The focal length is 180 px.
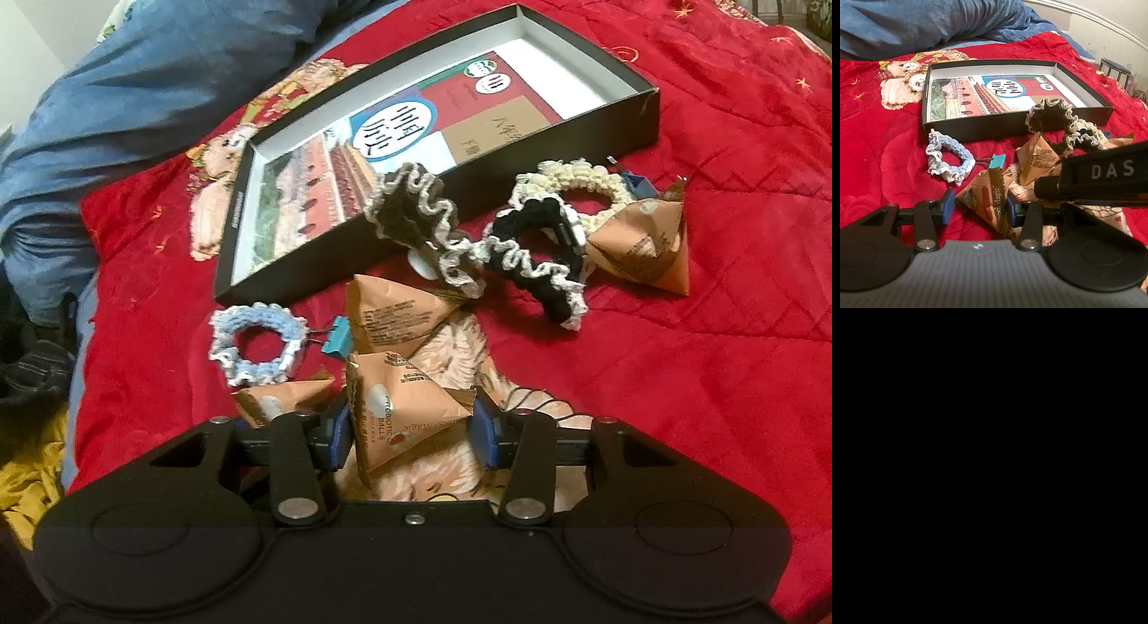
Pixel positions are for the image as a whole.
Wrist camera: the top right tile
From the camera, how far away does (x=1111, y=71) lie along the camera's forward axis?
4.175 ft

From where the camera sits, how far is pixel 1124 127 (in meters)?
0.301

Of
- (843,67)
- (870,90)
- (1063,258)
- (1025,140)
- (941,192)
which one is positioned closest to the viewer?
(1063,258)

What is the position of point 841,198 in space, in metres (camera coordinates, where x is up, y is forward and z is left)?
(-0.051, 0.135, 0.166)

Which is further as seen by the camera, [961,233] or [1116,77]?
[1116,77]

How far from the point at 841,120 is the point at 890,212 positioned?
0.945 ft

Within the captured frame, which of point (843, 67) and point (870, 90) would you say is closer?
point (870, 90)

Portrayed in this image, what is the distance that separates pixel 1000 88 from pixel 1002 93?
2.1cm

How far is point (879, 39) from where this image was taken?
1.276 feet

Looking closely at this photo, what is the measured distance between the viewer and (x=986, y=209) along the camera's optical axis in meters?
0.129

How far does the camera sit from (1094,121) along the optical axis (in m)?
0.271

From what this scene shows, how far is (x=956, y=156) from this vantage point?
209mm

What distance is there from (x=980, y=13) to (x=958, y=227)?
762mm

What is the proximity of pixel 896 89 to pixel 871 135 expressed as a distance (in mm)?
148

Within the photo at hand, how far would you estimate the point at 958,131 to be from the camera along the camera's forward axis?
0.214 metres

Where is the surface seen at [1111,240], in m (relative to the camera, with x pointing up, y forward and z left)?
(-0.036, 0.055, -0.050)

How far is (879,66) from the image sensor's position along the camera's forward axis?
0.396 m

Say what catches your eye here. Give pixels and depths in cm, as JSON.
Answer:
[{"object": "Choco Magic packet", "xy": [988, 201], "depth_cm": 12.8}]
